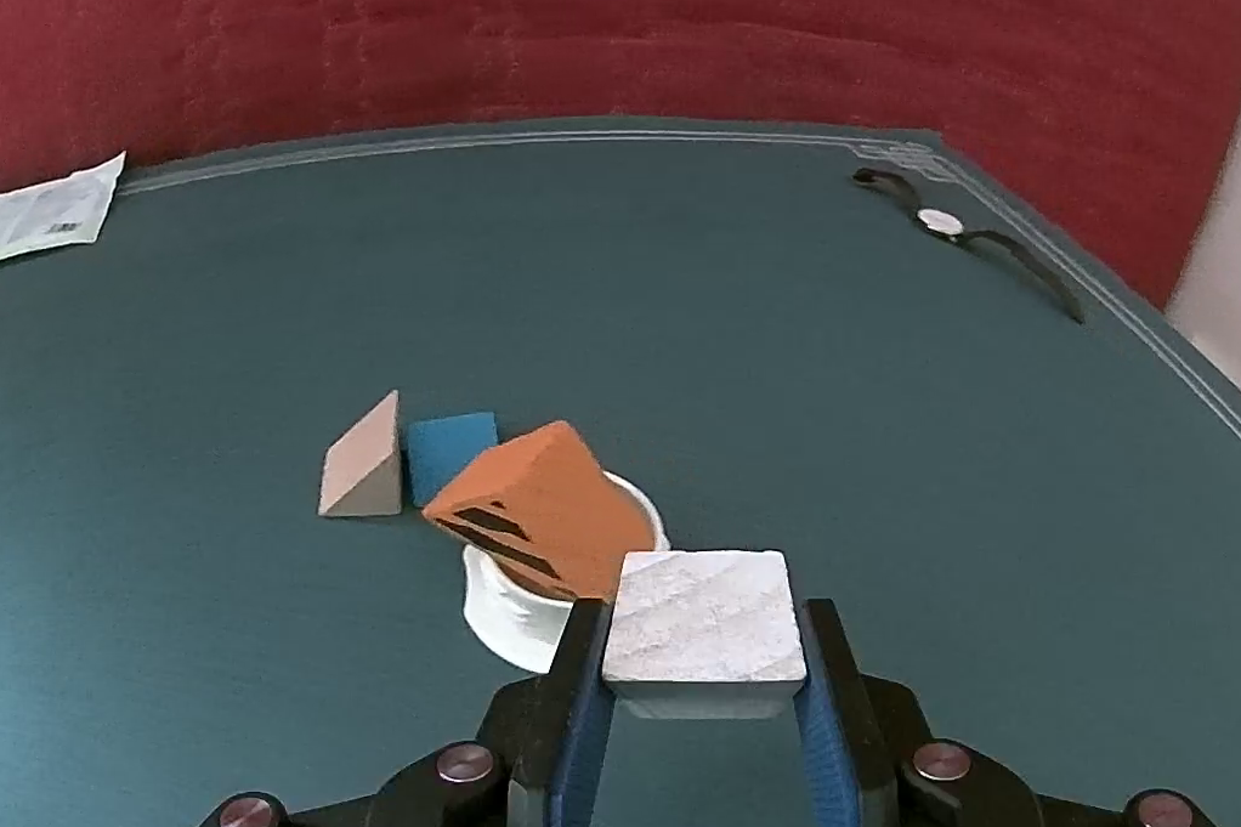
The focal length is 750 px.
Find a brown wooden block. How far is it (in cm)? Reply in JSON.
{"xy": [534, 500], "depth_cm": 16.9}
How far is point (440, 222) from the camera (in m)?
0.356
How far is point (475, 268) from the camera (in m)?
0.329
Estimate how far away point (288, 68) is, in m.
0.386
